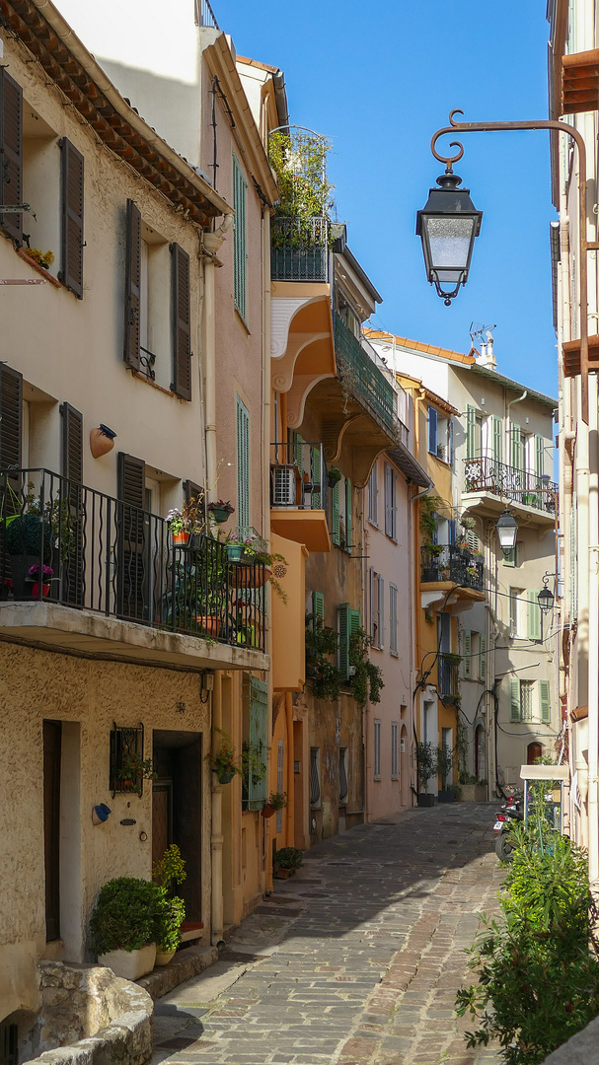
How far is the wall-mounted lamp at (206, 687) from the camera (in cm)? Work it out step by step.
Opposite edges: (208, 671), (205, 703)
Real span ≈ 36.6 cm
Span in pixels = √((208 - 205)² + (703 - 671)²) = 32 px
Focal length ≈ 1290 px
Depth = focal length × real span / span in pixels = 1290 × 36.6 / 32 = 1475.4 cm
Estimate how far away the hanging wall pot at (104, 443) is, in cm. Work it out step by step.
Opposite edges: (101, 424), (101, 456)
Real span ≈ 29.2 cm
Span in pixels = 456 - 424 = 32 px
Depth = focal length × real span / span in pixels = 1290 × 29.2 / 32 = 1177.1 cm
